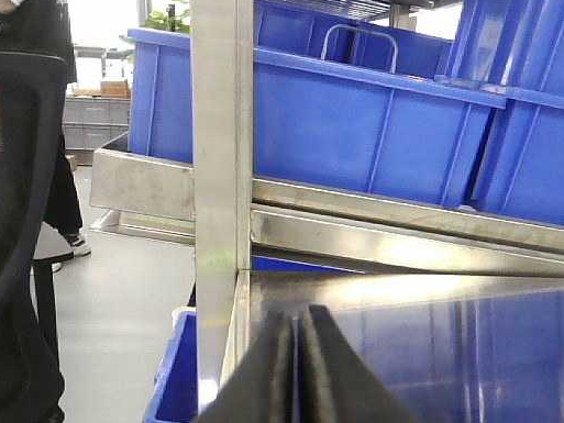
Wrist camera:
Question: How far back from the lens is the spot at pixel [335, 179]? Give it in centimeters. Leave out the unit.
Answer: 70.9

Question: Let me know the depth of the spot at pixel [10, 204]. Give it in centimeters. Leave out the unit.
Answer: 77.2

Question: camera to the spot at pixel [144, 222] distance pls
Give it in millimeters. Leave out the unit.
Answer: 696

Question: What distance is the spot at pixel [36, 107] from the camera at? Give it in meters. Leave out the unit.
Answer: 0.755

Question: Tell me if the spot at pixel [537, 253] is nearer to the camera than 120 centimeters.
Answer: yes

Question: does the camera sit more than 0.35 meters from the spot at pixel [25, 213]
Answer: yes

